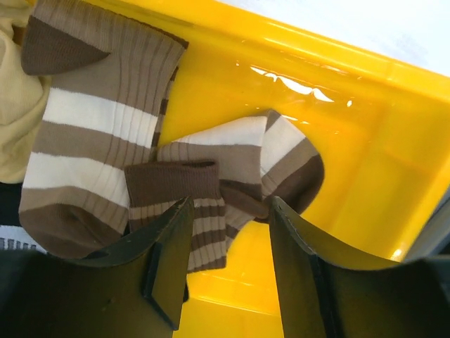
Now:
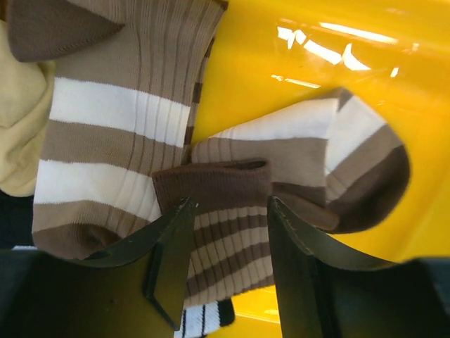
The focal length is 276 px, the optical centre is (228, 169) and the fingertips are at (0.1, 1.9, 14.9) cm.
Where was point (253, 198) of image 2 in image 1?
[204, 191]
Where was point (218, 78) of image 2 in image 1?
[180, 96]
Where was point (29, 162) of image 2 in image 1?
[20, 155]
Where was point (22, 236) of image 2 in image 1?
[6, 217]
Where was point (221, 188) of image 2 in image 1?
[179, 181]
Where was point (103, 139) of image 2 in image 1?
[85, 138]
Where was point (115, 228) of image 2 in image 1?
[91, 209]
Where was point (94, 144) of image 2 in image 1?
[78, 141]
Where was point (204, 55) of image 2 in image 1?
[169, 79]
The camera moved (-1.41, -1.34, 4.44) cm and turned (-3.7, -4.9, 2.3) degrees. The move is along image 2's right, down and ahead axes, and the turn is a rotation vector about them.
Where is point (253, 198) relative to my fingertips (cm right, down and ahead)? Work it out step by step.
Match in image 1: (204, 191)
Lens distortion: small
Without the rotation = (204, 191) rotated by (3.7, 4.9, -2.3) degrees = (228, 174)
Disparity in x = 228 - 253 = -25 px
Pixels from centre = 228 - 228 = 0 px
Depth = (focal length * move right - pixels from centre * move ahead) / disparity = (276 * (-1.41) - 0 * 4.44) / (-25) = (-389.16 - 0) / (-25) = -389.16 / (-25) = 15.6 cm
Right of the camera = (x - centre x) * depth / focal length = (253 - 228) * 15.6 / 276 = 1.4 cm
Down from the camera = (y - centre y) * depth / focal length = (198 - 169) * 15.6 / 276 = 1.6 cm
From the fingertips = (right, down, depth) - fingertips = (1.4, 1.6, 15.6) - (0.1, 1.9, 14.9) = (1.3, -0.3, 0.7) cm
Between the fingers? maybe
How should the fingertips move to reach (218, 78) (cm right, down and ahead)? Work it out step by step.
Match in image 1: (180, 96)
Lens distortion: small
Without the rotation = (180, 96) rotated by (3.7, 4.9, -2.3) degrees = (200, 79)
Disparity in x = 200 - 218 = -18 px
Pixels from centre = 200 - 228 = -28 px
Depth = (focal length * move right - pixels from centre * move ahead) / disparity = (276 * (-1.41) - (-28) * 4.44) / (-18) = (-389.16 - (-124.32)) / (-18) = -264.84 / (-18) = 14.7 cm
Right of the camera = (x - centre x) * depth / focal length = (218 - 228) * 14.7 / 276 = -0.5 cm
Down from the camera = (y - centre y) * depth / focal length = (78 - 169) * 14.7 / 276 = -4.8 cm
From the fingertips = (right, down, depth) - fingertips = (-0.5, -4.8, 14.7) - (0.1, 1.9, 14.9) = (-0.6, -6.7, -0.2) cm
Between the fingers? no
